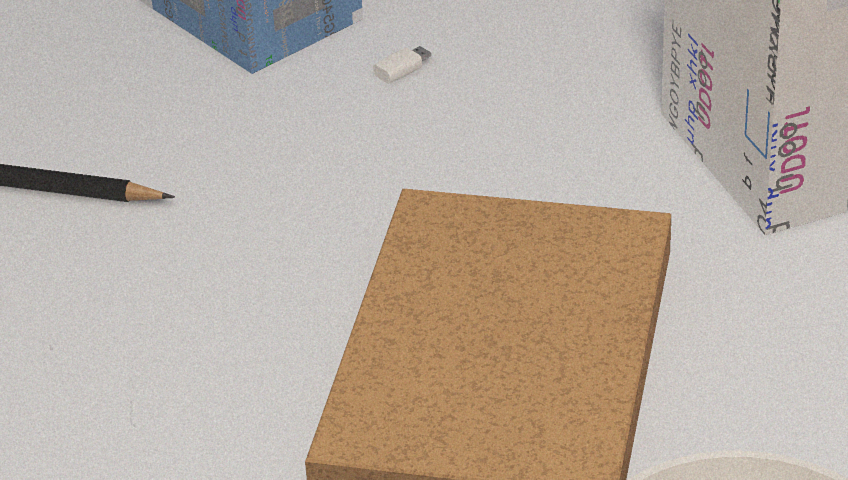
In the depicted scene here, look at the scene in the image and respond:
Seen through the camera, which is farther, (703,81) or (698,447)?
(703,81)

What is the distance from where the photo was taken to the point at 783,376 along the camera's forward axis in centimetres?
78.9

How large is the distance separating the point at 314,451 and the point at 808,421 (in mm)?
173

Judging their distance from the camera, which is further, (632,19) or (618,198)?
(632,19)

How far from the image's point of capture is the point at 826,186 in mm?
849

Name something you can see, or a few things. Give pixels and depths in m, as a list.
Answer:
- plug (400, 64): 0.945 m

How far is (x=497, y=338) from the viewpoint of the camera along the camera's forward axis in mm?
780

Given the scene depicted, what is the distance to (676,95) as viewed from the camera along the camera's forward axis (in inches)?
35.35

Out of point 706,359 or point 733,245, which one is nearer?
point 706,359

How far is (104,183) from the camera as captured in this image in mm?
883

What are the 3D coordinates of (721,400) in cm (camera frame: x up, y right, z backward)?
(-5.7, 10.5, -78.0)

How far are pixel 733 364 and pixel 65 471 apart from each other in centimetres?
24.0

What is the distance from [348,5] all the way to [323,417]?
10.91 inches

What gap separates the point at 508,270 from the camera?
0.810 meters

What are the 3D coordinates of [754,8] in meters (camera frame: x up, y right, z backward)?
(0.085, 0.121, -0.809)

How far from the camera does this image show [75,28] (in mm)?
990

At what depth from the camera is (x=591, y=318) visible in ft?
2.582
